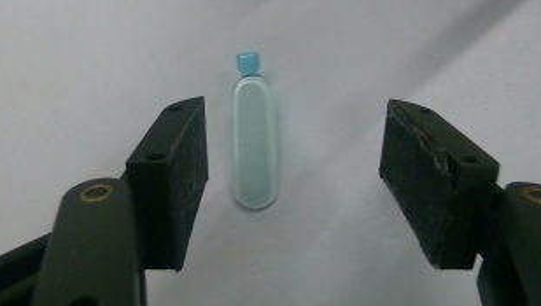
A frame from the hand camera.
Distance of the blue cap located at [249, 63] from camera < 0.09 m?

no

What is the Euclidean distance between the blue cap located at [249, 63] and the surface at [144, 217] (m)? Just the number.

0.076

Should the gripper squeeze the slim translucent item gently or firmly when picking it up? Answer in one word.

Gently

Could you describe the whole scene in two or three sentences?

The view looks down at a pale, mostly bare surface with some soft shadows across it. Two black gripper fingers come in from the left and right, with a gap between them. In that gap is a narrow, rounded, see-through item with a blue piece at its top end.

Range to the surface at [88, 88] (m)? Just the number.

0.149

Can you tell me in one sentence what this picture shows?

A slim, translucent pale blue-green item with a blue end lies on a plain whitish surface between two dark gripper fingers.

